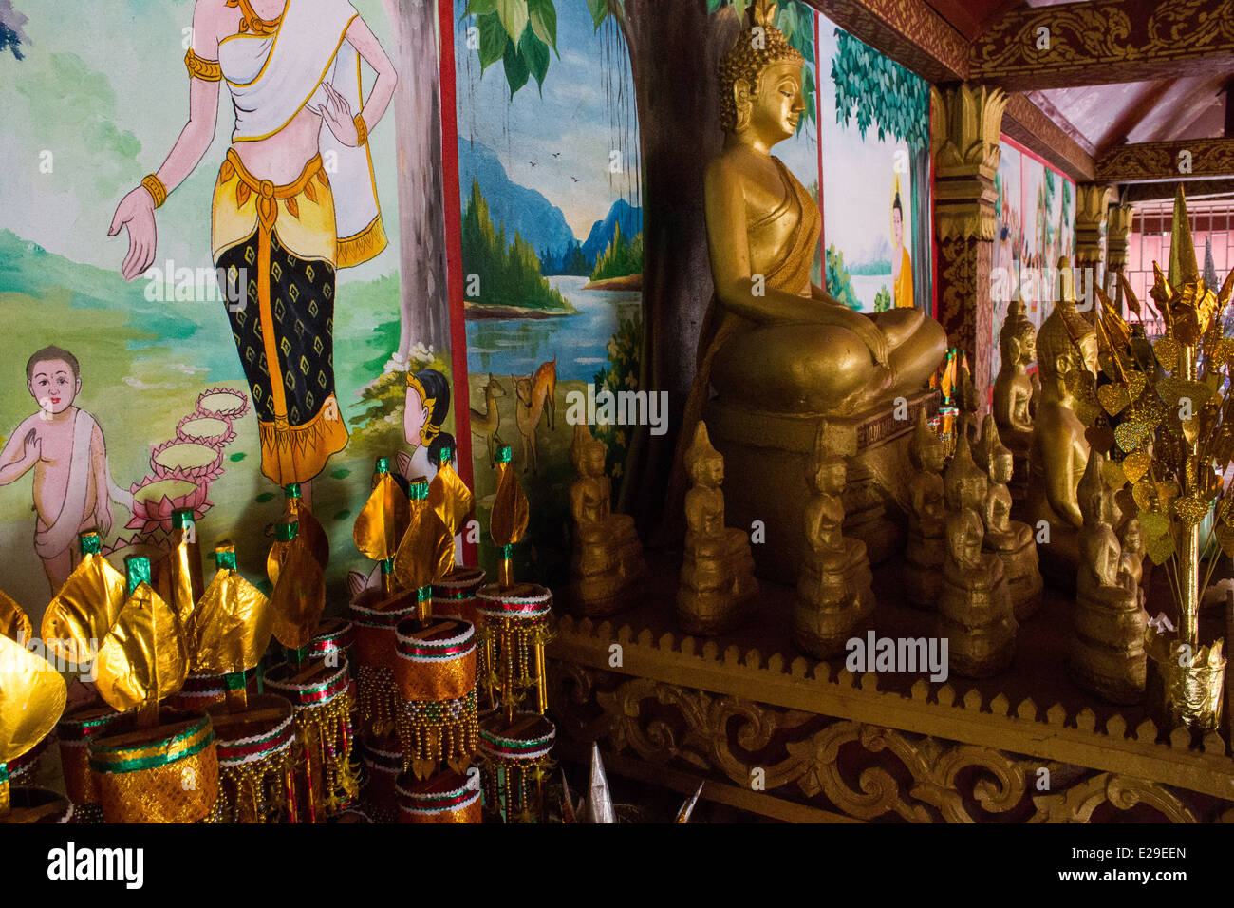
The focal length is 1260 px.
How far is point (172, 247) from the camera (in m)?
1.841
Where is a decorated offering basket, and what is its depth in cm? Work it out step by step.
Position in the image: (319, 734)
Opposite edges: (311, 660), (327, 816)
Size in the image = √((327 − 311)² + (816 − 660)²) = 157 px
True size ≈ 22.4 cm
Distance from the camera = focal length × true size ÷ size in the image = 1260 × 22.4 ÷ 157 = 179.8 cm
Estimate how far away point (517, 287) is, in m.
2.487
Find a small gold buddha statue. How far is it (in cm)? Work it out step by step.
Position in the image: (1060, 430)
Opposite edges: (1053, 578), (1068, 259)
Size in the image = √((1068 − 1053)² + (578 − 259)²) = 319 px
True size ≈ 64.0 cm
Distance from the camera = focal length × true size ÷ size in the image = 1260 × 64.0 ÷ 319 = 252.8 cm
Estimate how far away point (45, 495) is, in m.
1.725
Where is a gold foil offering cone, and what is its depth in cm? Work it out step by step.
Position in the image: (142, 649)
Opposite edges: (139, 723), (148, 559)
Size in the image = √((148 − 139)² + (723 − 559)²) = 164 px
True size ≈ 20.0 cm
Distance from the camera = focal length × true size ÷ size in the image = 1260 × 20.0 ÷ 164 = 153.7 cm
